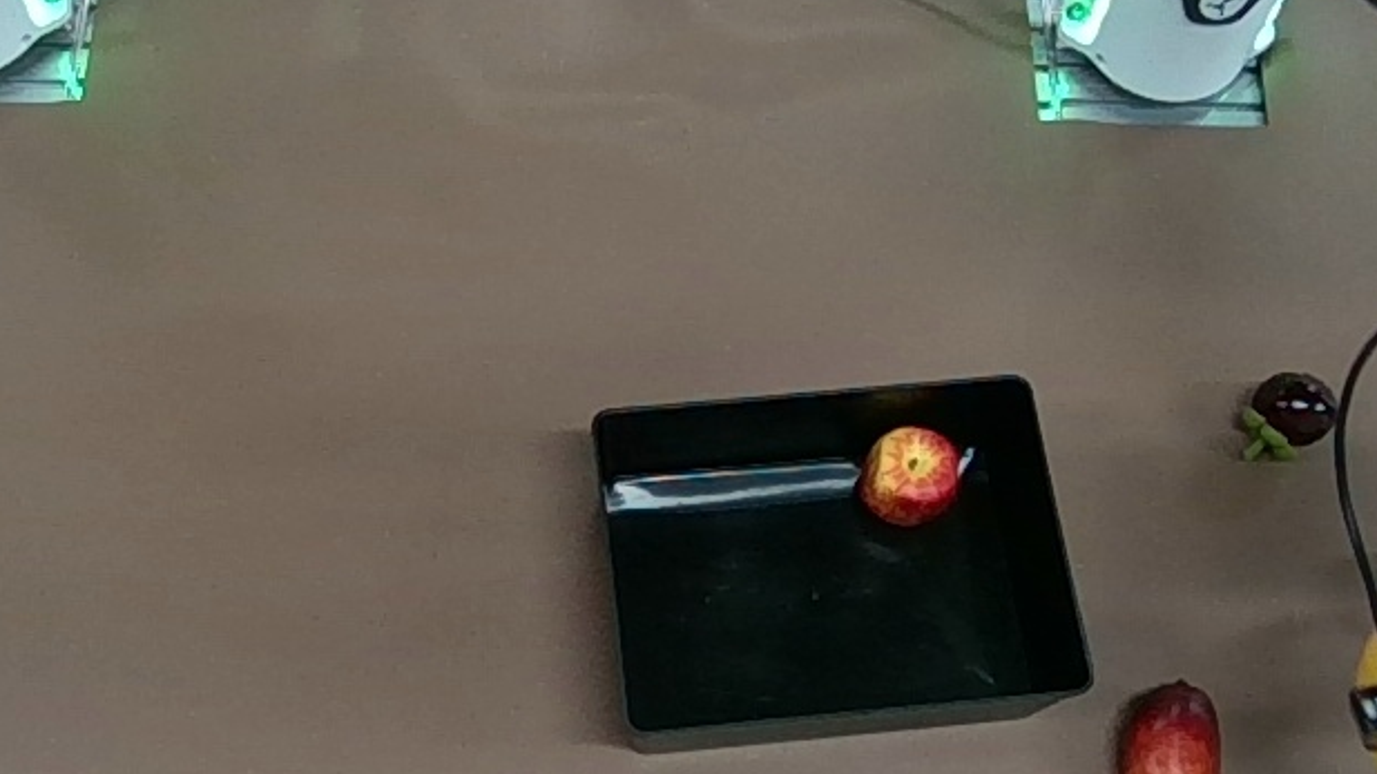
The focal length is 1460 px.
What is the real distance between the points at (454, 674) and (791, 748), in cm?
25.7
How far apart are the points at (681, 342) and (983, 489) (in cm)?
26.6
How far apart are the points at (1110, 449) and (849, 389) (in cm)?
21.6
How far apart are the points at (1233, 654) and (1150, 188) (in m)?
0.410
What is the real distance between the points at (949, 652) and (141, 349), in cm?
68.3
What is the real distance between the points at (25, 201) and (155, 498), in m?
0.301
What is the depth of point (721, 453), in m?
1.140
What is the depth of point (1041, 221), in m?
1.218
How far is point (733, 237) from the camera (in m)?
1.213
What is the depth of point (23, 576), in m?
1.118
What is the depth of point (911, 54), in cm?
127.5
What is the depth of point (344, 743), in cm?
107.7
